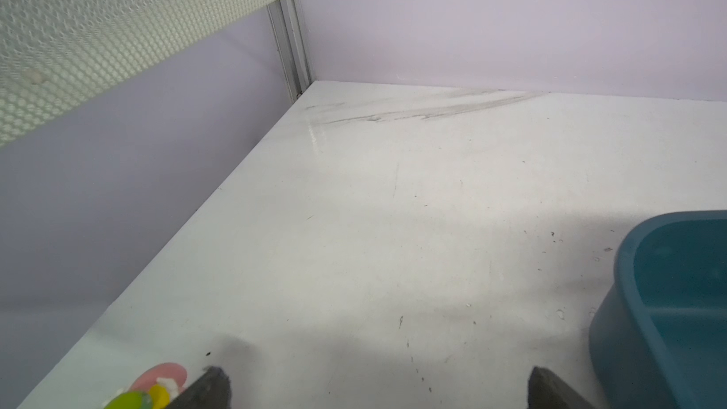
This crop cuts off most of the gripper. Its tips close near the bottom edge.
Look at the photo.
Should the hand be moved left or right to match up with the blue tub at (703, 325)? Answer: right
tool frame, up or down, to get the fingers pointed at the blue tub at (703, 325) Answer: down
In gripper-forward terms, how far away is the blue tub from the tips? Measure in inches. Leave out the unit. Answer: 2.2
